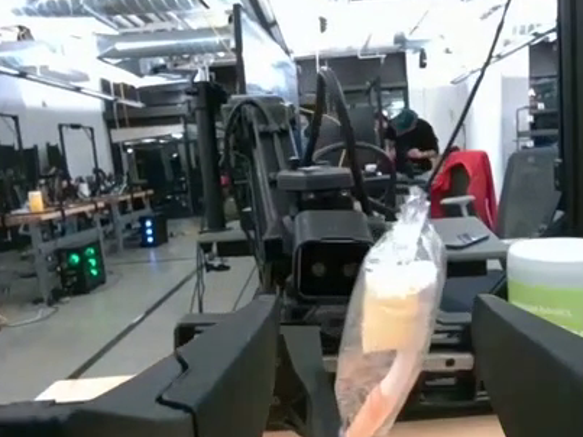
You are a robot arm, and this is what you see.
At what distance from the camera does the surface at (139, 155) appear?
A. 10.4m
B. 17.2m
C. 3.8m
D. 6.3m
D
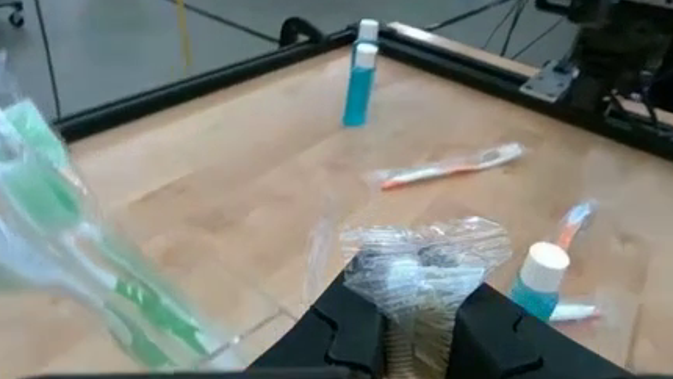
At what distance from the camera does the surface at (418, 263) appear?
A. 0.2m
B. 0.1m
B
